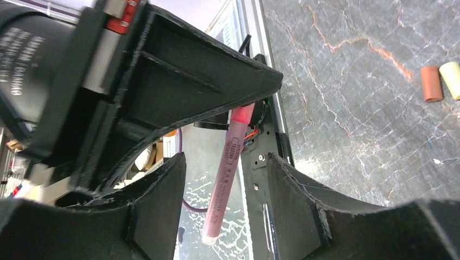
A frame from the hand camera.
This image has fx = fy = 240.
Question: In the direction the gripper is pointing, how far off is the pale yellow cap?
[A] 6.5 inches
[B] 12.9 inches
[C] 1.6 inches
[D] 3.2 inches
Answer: D

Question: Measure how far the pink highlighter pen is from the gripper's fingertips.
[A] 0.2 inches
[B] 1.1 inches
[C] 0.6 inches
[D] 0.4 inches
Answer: B

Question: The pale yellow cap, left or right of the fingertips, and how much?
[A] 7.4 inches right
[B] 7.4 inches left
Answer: A

